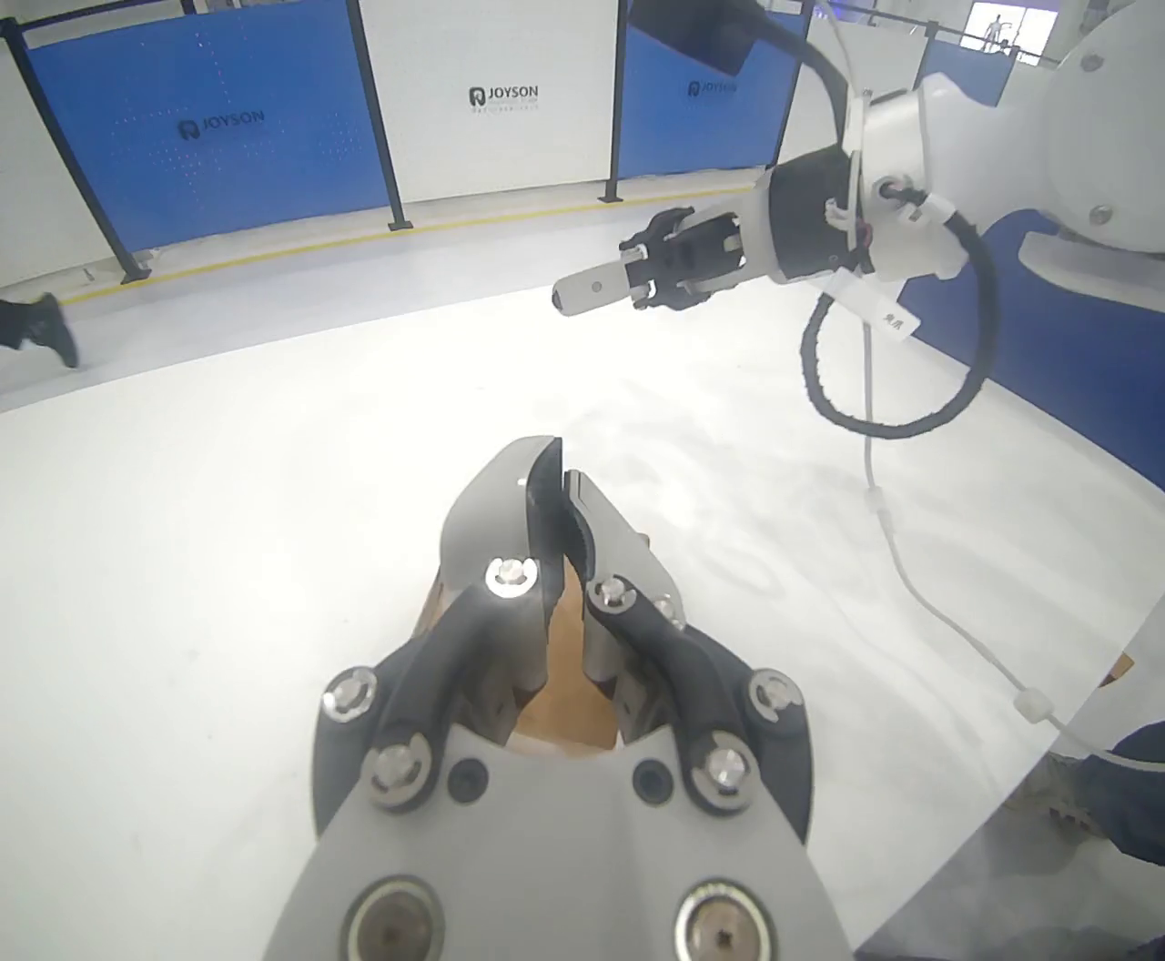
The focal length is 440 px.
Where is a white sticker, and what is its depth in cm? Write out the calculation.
Location: (851, 291)
Edges: (830, 277), (911, 334)
Size in the image = sqrt((911 - 830)**2 + (334 - 277)**2) = 99 px
Real size ~ 3.6 cm
Depth = focal length * real size / size in the image = 440 * 3.6 / 99 = 16.0 cm
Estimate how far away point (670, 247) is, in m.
0.22
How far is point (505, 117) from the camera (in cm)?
254.1
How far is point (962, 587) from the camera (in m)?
0.26
